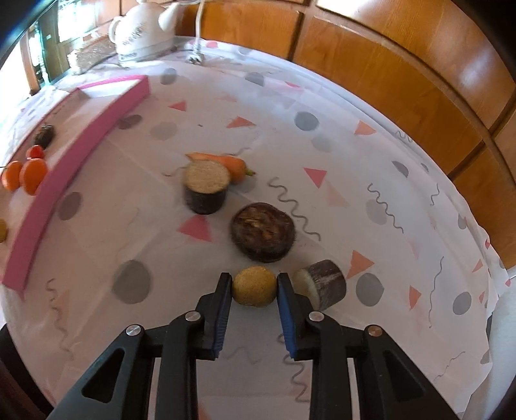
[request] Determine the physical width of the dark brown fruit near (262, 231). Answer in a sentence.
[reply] A gripper closing on the dark brown fruit near (262, 231) needs an opening of about 4.3 cm.
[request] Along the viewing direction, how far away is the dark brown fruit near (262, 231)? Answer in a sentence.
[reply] The scene depth at the dark brown fruit near (262, 231) is 12.9 cm.
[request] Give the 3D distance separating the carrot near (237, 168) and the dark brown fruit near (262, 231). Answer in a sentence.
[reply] The 3D distance between the carrot near (237, 168) and the dark brown fruit near (262, 231) comes to 5.8 cm.
